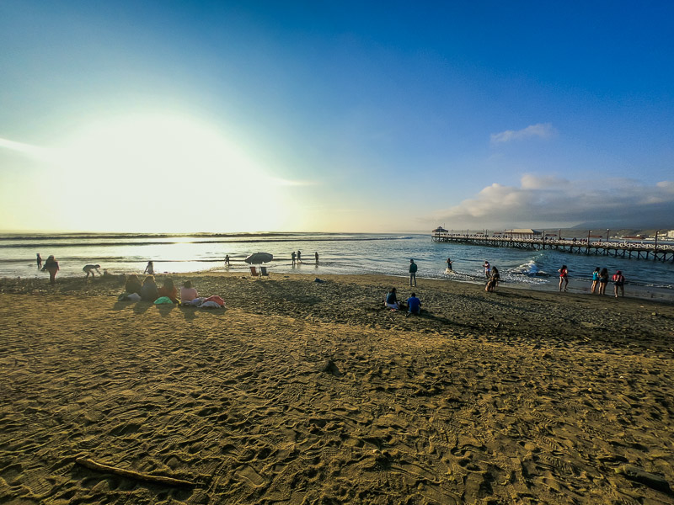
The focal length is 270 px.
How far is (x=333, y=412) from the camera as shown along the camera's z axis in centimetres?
492

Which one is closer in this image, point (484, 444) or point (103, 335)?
point (484, 444)

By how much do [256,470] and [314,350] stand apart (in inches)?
161

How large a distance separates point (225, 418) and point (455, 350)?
652 centimetres

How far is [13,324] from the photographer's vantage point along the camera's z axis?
28.7ft

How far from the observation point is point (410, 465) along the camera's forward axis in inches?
150

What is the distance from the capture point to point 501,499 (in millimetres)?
3367

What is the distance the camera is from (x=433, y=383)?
6.09m

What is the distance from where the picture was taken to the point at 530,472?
12.5ft

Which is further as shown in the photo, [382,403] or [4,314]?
[4,314]

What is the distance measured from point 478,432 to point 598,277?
70.9 feet

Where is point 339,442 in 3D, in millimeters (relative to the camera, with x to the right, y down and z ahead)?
(47, 3026, 4223)

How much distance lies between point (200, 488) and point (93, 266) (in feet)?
76.1

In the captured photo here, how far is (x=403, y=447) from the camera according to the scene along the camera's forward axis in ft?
13.6

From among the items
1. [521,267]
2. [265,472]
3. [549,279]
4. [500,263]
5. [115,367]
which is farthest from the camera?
[500,263]

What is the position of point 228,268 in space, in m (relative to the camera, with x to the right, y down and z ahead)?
(-12.68, 1.82, 31.05)

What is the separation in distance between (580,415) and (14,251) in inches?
3199

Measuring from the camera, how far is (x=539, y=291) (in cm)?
1964

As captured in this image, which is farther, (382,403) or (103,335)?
(103,335)

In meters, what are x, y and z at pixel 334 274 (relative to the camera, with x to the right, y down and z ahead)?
(-0.21, 2.23, 26.52)

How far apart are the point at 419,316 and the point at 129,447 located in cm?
1041

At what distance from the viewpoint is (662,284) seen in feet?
78.3

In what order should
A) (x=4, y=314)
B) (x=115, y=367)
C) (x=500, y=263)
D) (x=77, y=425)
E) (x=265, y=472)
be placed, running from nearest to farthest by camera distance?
1. (x=265, y=472)
2. (x=77, y=425)
3. (x=115, y=367)
4. (x=4, y=314)
5. (x=500, y=263)
